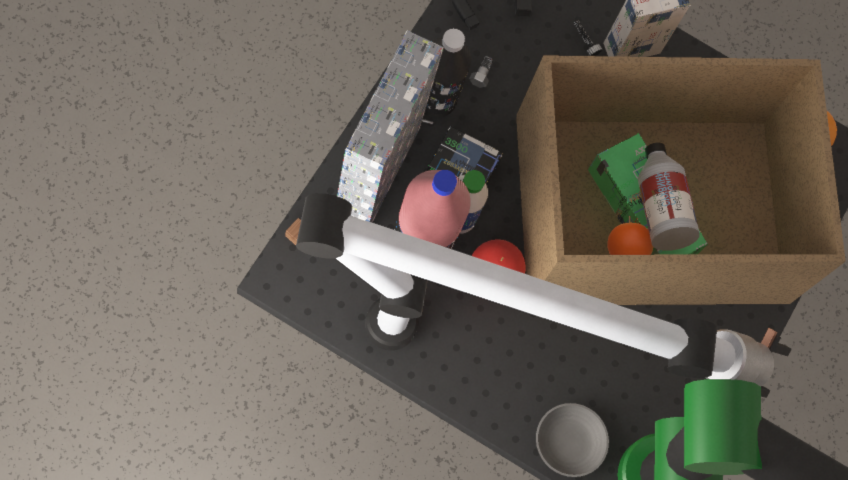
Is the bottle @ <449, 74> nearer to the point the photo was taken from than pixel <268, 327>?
Yes.

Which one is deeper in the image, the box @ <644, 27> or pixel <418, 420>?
Pixel <418, 420>.

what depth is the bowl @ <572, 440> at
2.14 meters.

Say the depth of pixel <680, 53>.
2.35 meters.

